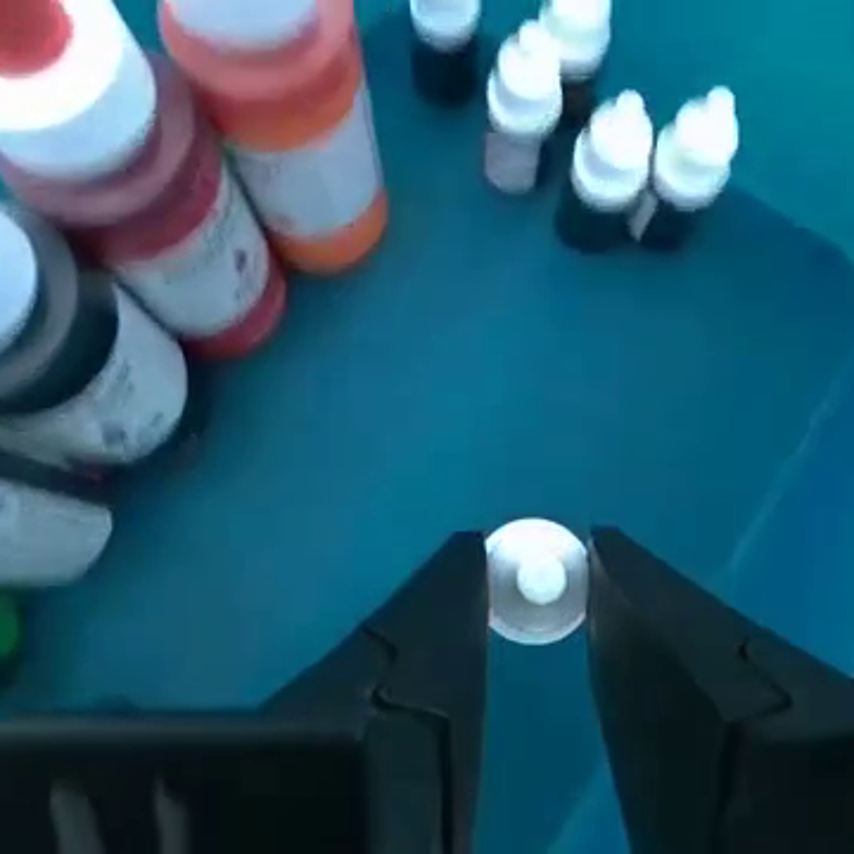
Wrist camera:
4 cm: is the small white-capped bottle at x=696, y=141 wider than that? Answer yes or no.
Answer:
no
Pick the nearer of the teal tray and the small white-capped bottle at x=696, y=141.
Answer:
the small white-capped bottle
